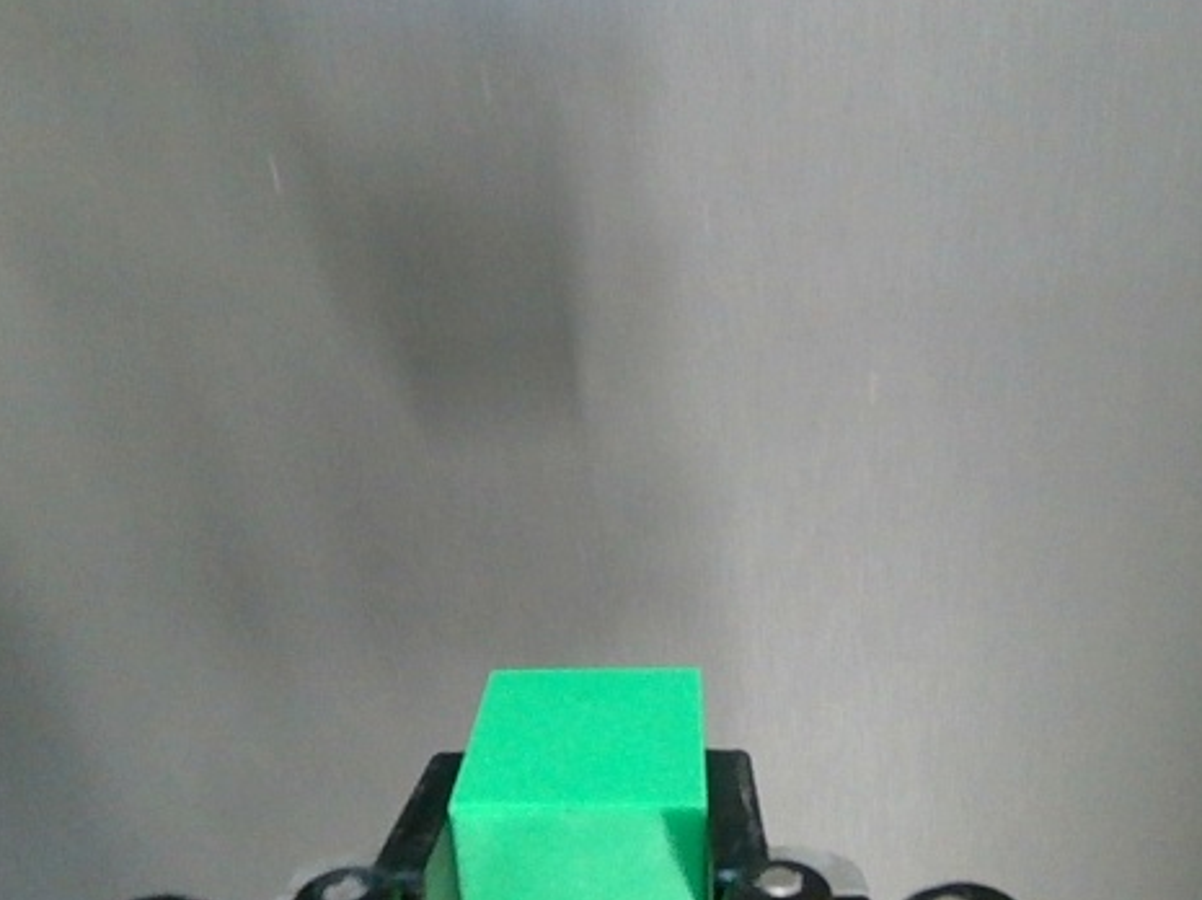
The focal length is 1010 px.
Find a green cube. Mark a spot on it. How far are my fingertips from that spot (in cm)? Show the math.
Where the fingertips would meet: pixel (591, 852), depth ≈ 16.4 cm
Green cube: pixel (580, 826), depth ≈ 13.6 cm
Forward = object depth - fingertip depth = 13.6 - 16.4 = -2.8 cm
Right of the fingertips ≈ 0.0 cm
Down from the fingertips ≈ -1.4 cm
Total distance = sqrt(forward^2 + right^2 + down^2) = sqrt((-2.8)^2 + 0.0^2 + (-1.4)^2) = 3.1 cm
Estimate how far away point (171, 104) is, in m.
0.197
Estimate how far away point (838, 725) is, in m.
0.263
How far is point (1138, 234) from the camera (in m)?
0.212
